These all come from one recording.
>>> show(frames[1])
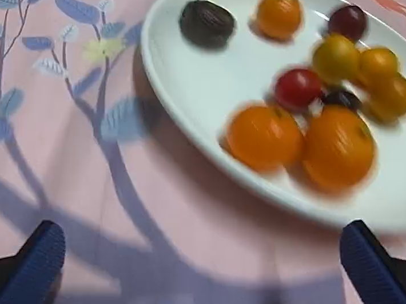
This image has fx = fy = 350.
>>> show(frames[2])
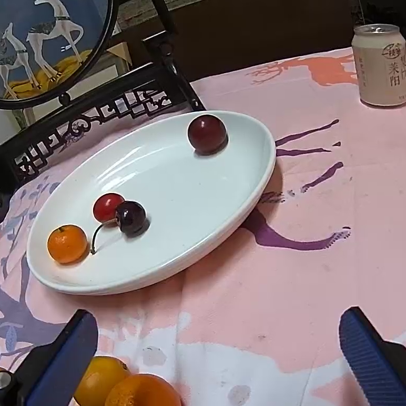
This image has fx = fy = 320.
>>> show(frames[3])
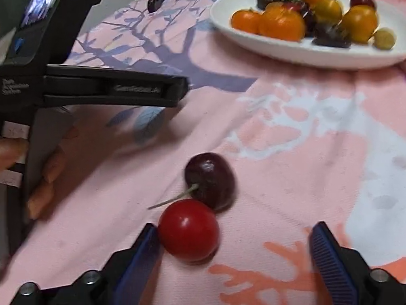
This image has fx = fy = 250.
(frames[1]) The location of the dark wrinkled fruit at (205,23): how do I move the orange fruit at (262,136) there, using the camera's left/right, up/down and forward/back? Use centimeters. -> 2.7 centimeters to the left, 7.7 centimeters up and 7.2 centimeters forward.
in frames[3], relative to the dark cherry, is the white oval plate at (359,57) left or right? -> Right.
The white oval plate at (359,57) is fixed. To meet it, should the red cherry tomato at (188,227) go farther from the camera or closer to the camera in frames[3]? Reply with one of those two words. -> Farther.
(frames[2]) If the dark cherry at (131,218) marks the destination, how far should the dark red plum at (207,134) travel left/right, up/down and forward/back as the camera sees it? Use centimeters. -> 6.3 centimeters to the left, 8.8 centimeters down and 5.7 centimeters back.
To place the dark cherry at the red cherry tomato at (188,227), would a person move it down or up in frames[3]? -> Down.
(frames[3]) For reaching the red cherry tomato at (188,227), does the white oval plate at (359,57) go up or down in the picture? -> Down.
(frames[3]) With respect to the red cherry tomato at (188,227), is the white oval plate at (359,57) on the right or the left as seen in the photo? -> Right.
